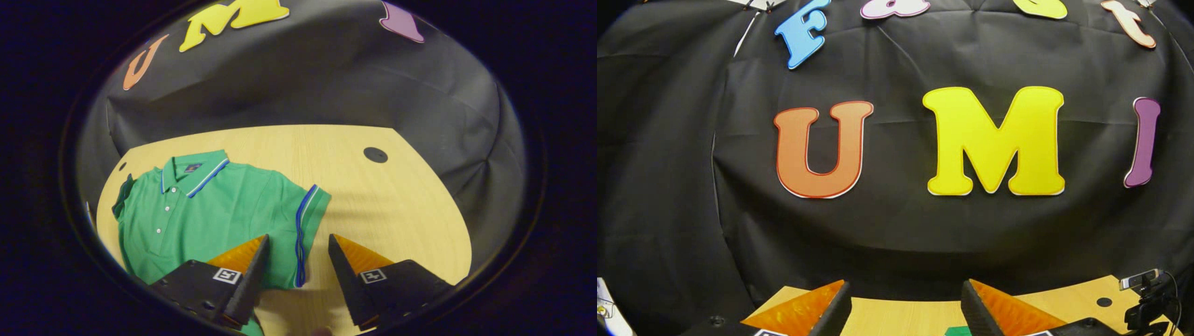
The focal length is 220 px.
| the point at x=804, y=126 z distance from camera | 22.4 inches |
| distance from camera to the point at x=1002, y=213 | 17.9 inches |
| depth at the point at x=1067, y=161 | 16.4 inches |
